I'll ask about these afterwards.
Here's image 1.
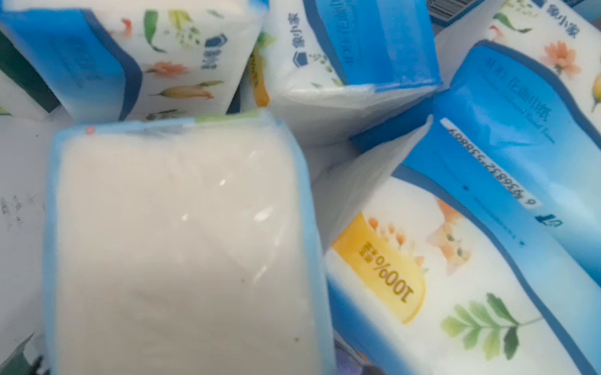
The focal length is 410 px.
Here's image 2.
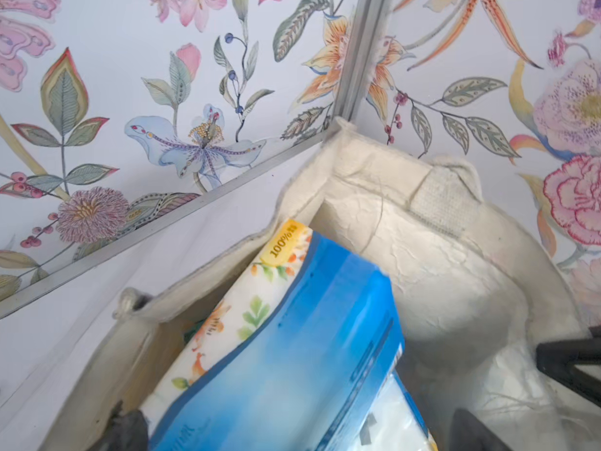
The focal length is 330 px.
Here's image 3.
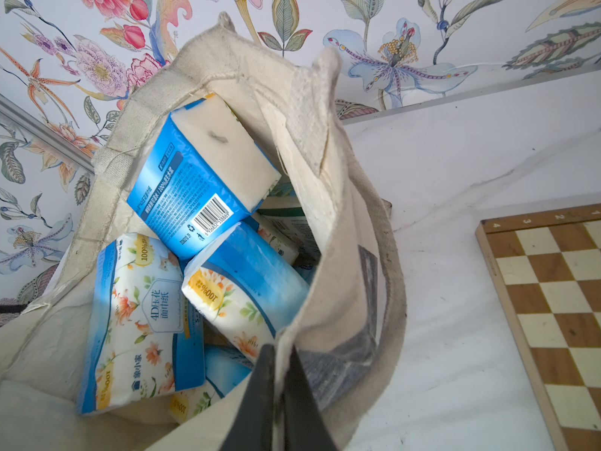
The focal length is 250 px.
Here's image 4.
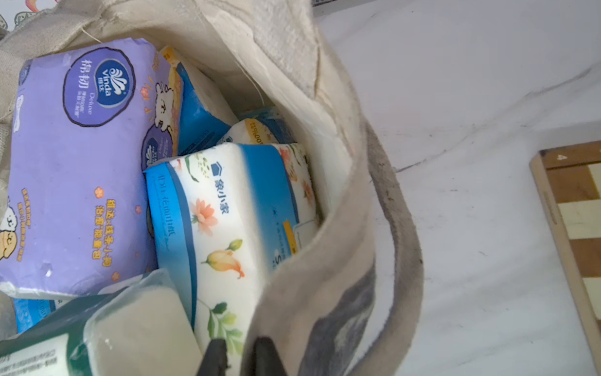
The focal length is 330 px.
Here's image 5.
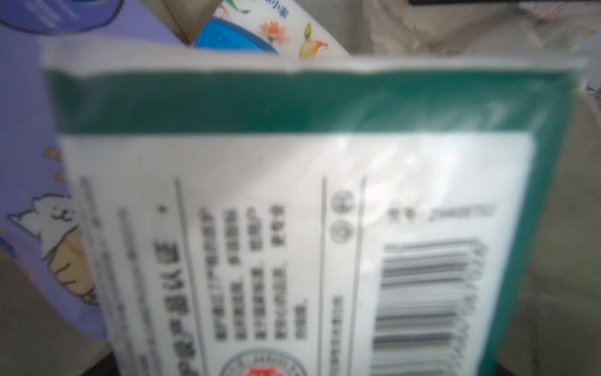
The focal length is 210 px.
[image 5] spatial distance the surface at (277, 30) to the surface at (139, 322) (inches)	5
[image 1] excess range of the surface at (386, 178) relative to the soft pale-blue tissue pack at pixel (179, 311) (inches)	3
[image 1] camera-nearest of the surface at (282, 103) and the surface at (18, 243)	surface at (282, 103)
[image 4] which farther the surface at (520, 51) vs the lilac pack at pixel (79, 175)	surface at (520, 51)
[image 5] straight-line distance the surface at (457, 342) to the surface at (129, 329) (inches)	3
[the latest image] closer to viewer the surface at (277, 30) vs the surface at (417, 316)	surface at (417, 316)
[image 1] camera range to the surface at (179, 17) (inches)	4
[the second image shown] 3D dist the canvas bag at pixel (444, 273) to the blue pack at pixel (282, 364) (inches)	5
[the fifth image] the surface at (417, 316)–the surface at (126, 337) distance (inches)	3
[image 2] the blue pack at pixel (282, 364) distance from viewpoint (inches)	6
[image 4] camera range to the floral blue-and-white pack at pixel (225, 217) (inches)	6
